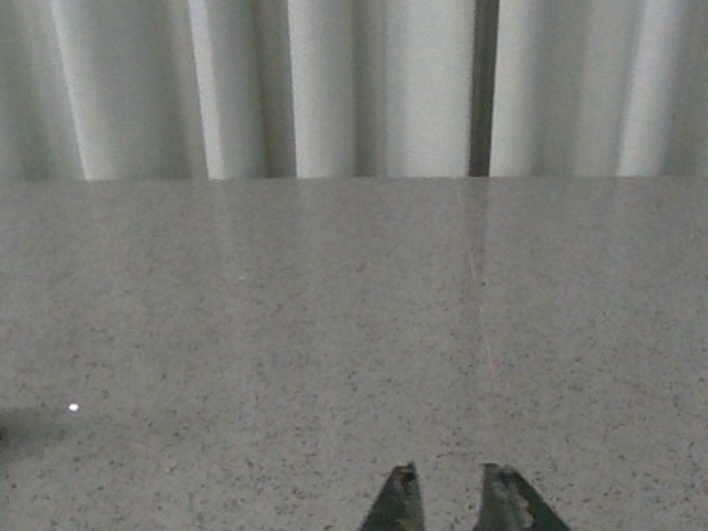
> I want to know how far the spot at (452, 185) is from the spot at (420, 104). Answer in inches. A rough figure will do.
3 in
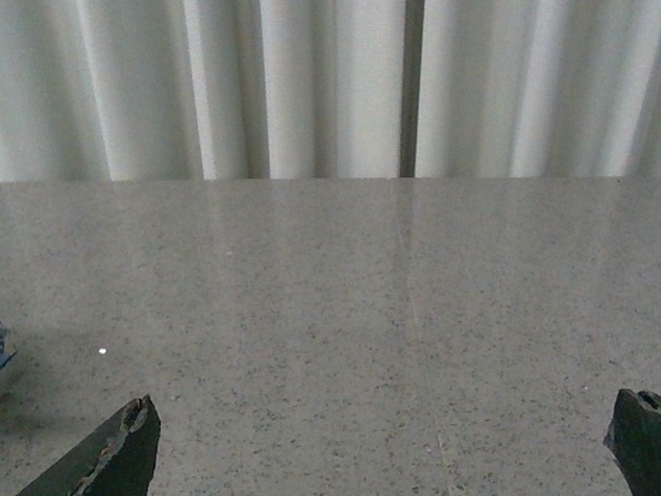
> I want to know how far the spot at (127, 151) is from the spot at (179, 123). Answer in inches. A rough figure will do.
3 in
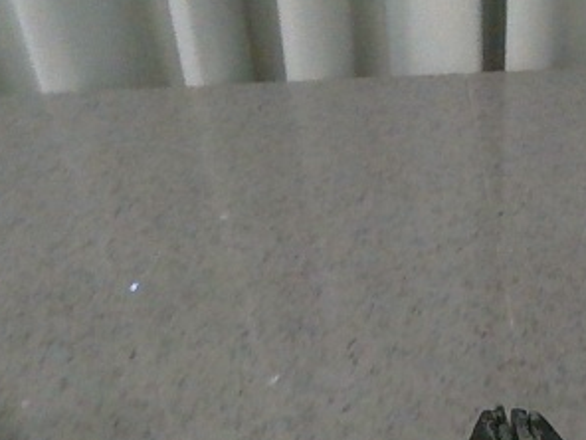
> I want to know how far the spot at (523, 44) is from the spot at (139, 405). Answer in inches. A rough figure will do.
16 in
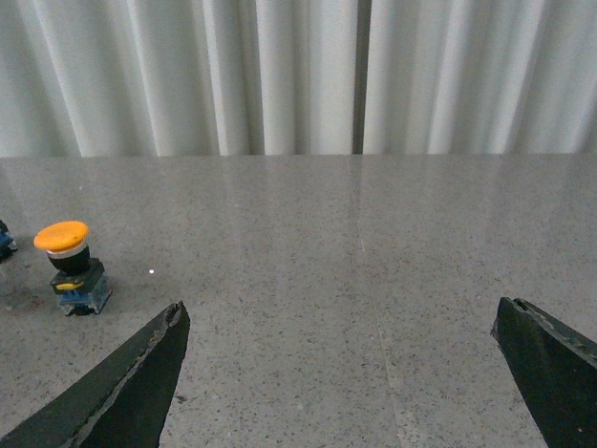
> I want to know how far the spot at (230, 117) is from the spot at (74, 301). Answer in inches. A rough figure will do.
17 in
